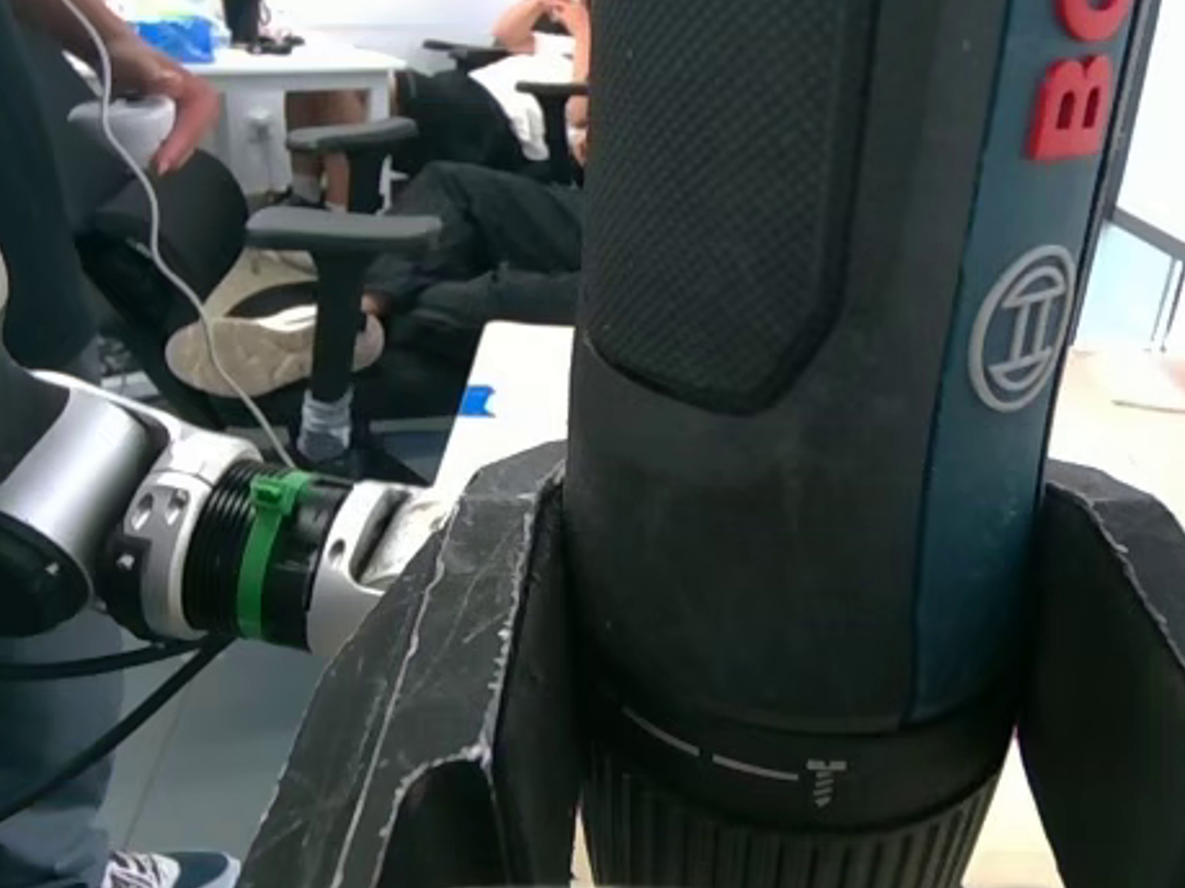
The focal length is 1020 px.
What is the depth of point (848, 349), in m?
0.061
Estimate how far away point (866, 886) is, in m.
0.077
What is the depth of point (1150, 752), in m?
0.064
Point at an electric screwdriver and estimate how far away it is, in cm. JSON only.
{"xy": [850, 135], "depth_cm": 5.7}
